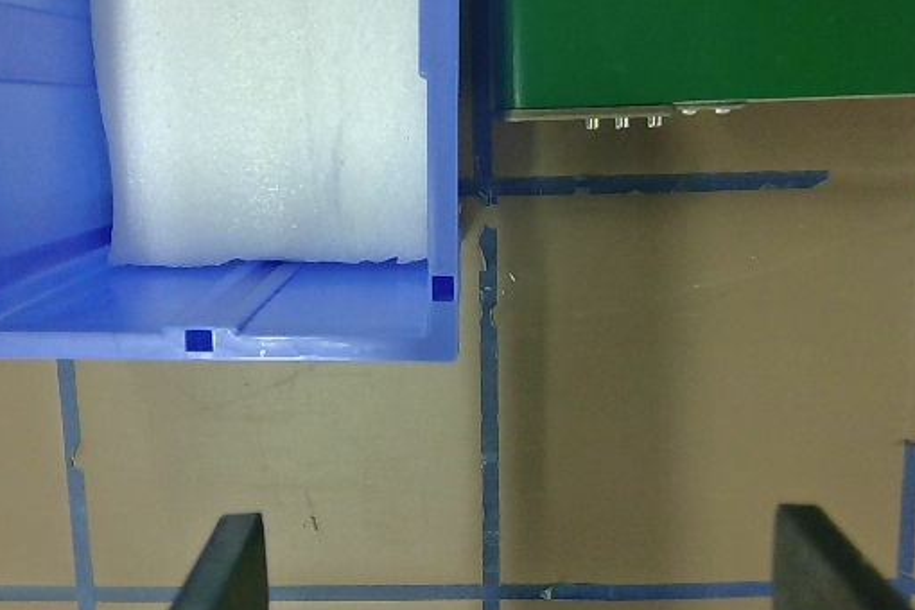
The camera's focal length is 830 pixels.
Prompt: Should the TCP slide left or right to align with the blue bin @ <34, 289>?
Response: left

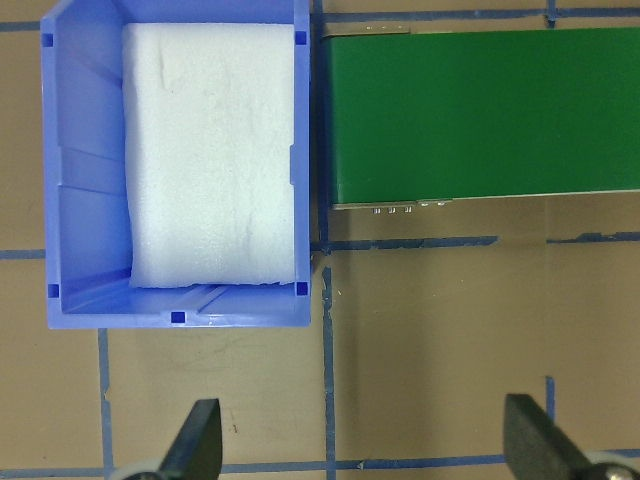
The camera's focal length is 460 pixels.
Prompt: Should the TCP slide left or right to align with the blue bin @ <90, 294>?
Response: left

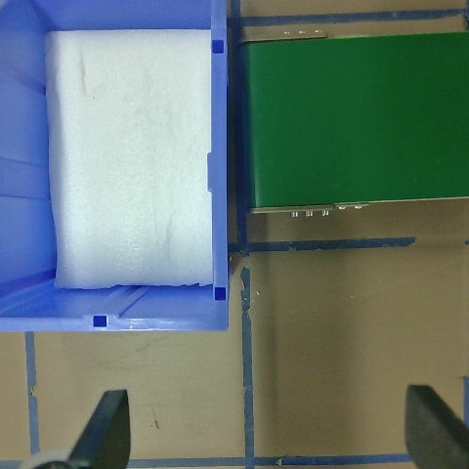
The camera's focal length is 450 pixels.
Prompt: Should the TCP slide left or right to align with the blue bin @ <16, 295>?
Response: left

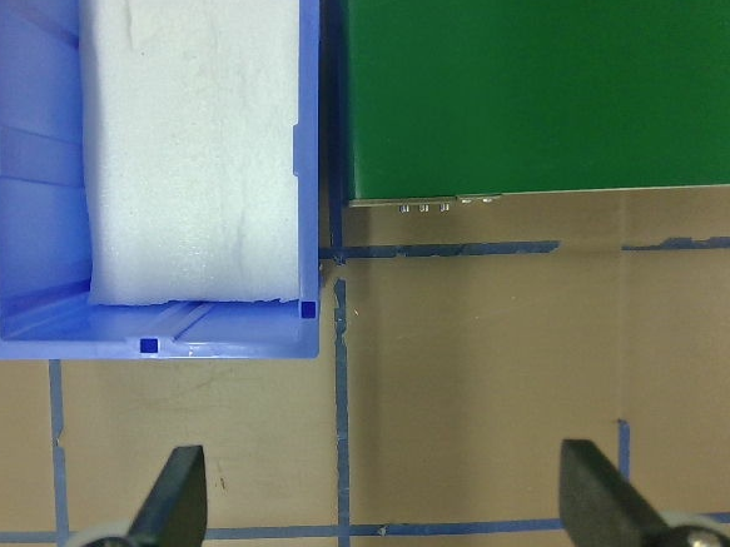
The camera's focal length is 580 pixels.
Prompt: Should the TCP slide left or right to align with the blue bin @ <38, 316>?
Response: left

